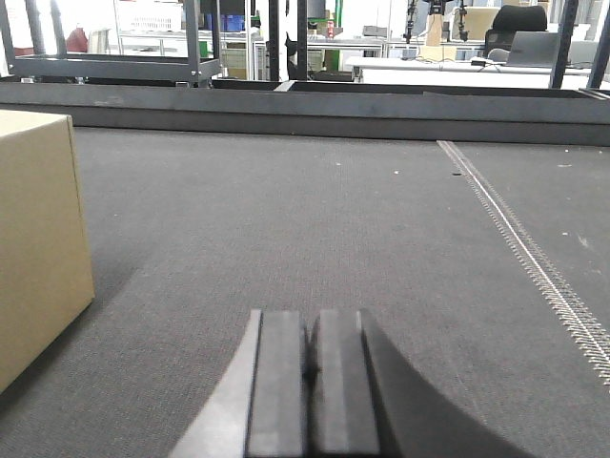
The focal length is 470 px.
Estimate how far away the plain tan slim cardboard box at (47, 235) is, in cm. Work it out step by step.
Real size ≈ 15.5 cm
Endpoints: (47, 114), (47, 345)
Apparent size = 345 - 114 = 231 px
Distance from the camera = focal length * real size / apparent size = 470 * 15.5 / 231 = 31.5 cm
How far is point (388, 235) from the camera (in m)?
0.51
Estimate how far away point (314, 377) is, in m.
0.09
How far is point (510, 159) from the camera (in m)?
0.79
